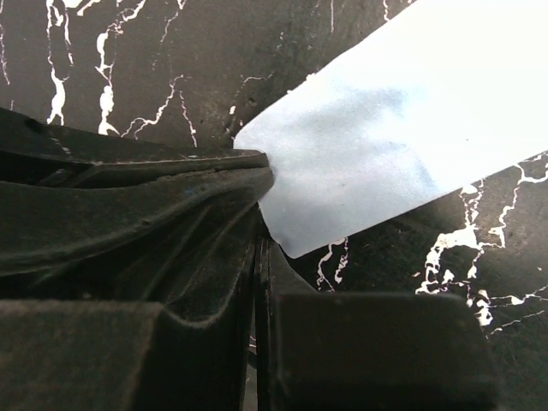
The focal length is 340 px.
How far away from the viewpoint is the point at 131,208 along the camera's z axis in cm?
8.3

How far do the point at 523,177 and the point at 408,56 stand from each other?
0.184 ft

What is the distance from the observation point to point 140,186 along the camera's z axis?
0.295ft

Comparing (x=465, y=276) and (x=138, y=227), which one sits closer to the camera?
(x=138, y=227)

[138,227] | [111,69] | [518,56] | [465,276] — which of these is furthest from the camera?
[111,69]

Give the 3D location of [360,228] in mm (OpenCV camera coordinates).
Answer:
(35, 8, 137)

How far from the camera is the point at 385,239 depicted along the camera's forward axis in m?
0.135

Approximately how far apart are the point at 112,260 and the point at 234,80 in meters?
0.086

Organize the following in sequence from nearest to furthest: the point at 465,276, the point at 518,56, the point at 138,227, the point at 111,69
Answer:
the point at 138,227
the point at 518,56
the point at 465,276
the point at 111,69

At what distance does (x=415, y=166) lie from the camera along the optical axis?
12.3 cm

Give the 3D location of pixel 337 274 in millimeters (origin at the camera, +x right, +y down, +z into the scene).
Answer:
(28, 29, 148)

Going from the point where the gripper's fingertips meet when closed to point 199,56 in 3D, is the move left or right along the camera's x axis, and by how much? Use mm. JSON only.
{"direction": "left", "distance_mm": 24}

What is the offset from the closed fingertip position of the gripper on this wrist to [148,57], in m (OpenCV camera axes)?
(-0.049, -0.085, 0.001)

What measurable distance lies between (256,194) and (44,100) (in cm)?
13.8

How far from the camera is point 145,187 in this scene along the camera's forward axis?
9.0cm

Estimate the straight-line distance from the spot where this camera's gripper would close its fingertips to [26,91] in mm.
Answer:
157

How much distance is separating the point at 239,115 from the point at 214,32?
0.111 feet

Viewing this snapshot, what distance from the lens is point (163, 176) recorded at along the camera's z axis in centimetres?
9.9

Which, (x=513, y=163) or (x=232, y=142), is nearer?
(x=513, y=163)

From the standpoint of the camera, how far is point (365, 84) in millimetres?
121

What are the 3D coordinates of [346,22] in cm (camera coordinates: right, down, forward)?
(2.5, -6.5, 11.8)

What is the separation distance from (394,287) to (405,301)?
0.375 ft

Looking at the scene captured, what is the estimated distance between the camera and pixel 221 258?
0.118 meters

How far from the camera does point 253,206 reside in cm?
14.8

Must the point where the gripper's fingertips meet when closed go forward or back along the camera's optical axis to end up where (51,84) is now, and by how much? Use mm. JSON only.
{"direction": "forward", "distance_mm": 27}

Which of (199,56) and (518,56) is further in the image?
(199,56)

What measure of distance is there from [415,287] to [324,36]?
0.340ft
